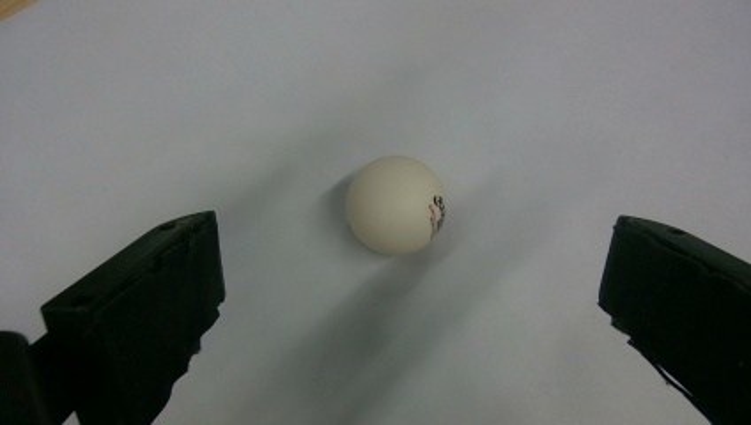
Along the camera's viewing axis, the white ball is 13.9cm out.
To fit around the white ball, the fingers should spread 3.6cm.
